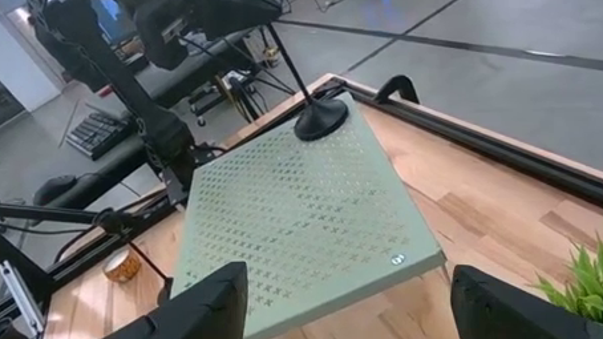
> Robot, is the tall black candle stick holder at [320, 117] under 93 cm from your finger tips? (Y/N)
Y
